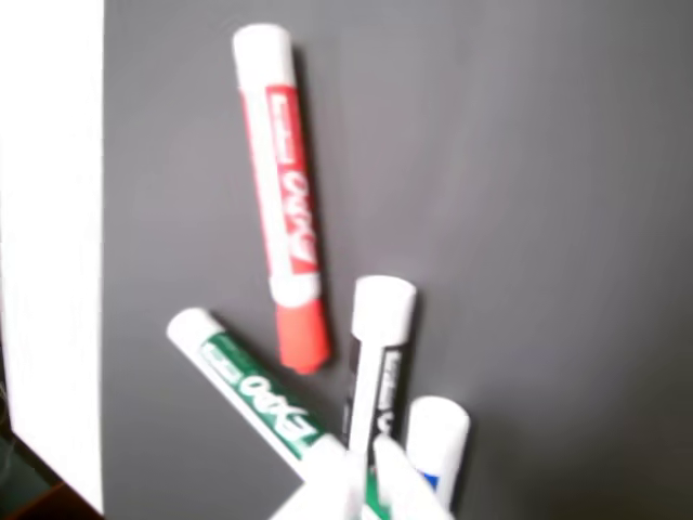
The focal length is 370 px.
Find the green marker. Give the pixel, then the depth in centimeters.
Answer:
(243, 387), 15.9 centimeters

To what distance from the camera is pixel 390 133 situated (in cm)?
13.4

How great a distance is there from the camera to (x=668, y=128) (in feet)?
0.33

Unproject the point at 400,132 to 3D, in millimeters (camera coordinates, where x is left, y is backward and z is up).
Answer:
(-20, -132, 47)

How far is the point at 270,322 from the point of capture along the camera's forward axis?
178 millimetres

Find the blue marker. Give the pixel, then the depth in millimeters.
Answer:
[436, 443], 132 millimeters

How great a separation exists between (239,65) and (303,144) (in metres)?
0.04

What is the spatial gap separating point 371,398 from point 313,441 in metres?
0.03

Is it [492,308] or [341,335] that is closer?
[492,308]

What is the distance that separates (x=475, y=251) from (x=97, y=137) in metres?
0.21

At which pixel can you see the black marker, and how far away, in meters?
(376, 368), 0.137 meters

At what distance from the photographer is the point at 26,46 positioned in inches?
8.75

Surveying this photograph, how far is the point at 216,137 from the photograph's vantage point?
16.9 cm

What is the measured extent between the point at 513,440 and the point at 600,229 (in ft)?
0.26

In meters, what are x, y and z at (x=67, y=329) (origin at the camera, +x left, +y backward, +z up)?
(0.196, -0.266, -0.046)

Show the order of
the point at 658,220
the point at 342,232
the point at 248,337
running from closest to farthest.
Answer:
the point at 658,220
the point at 342,232
the point at 248,337

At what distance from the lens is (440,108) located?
12.5cm

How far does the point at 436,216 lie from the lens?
0.13m

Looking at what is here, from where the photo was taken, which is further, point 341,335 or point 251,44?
point 341,335

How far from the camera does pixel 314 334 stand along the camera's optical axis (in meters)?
0.15
